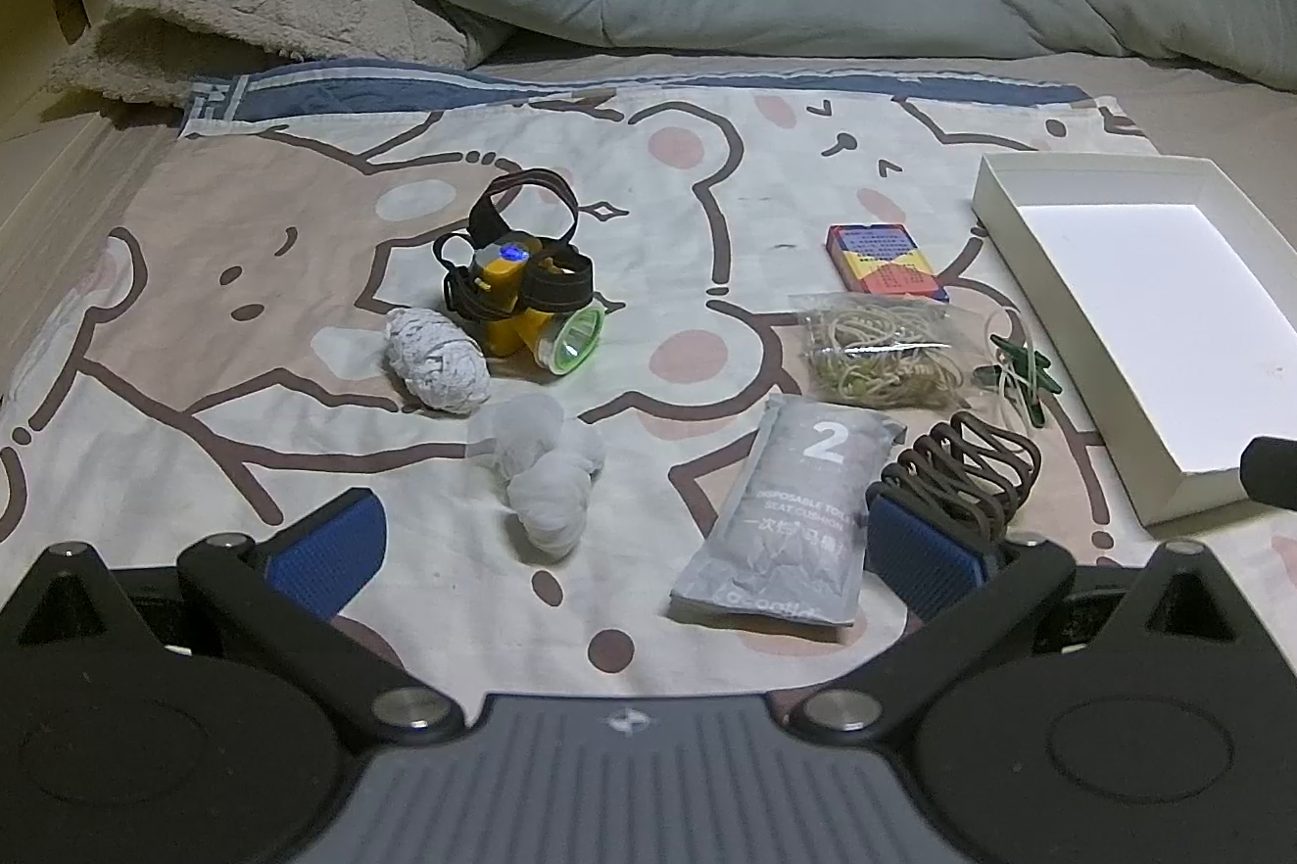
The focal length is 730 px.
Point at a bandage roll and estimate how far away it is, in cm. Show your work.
Position in the image: (437, 358)
Edge pixels: (406, 385), (464, 333)
Size in the image = sqrt((464 - 406)^2 + (385 - 333)^2) = 78 px
Physical size ≈ 4.5 cm
Distance from the camera = focal length * physical size / size in the image = 730 * 4.5 / 78 = 42.1 cm
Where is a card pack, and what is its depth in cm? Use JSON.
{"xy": [885, 260], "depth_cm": 47.8}
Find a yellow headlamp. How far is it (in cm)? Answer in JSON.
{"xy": [530, 286], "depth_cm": 40.1}
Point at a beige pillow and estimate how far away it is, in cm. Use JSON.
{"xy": [255, 21], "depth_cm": 61.9}
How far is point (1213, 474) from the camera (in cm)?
28.9
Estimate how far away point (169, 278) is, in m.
0.470
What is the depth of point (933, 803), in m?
0.046
